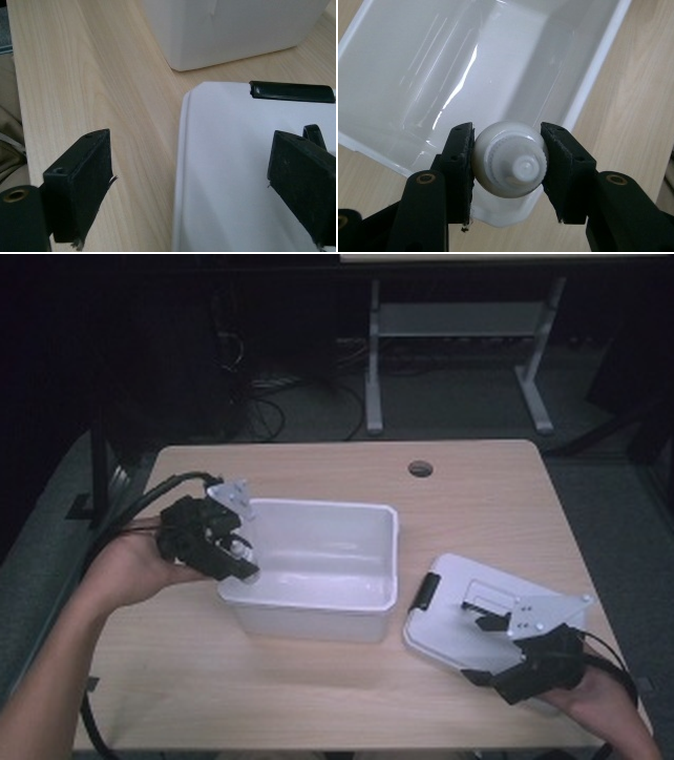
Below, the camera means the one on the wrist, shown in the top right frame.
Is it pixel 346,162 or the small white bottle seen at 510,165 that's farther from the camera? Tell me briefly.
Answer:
Pixel 346,162 sits farther back.
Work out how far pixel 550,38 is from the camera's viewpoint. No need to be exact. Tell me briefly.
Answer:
The camera is 29 cm from pixel 550,38.
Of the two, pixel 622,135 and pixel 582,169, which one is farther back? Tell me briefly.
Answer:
That would be pixel 622,135.
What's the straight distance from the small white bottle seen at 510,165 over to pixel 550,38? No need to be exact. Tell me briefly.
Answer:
About 25 cm, straight-line.
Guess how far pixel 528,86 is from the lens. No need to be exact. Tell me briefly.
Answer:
Looks like 29 cm.
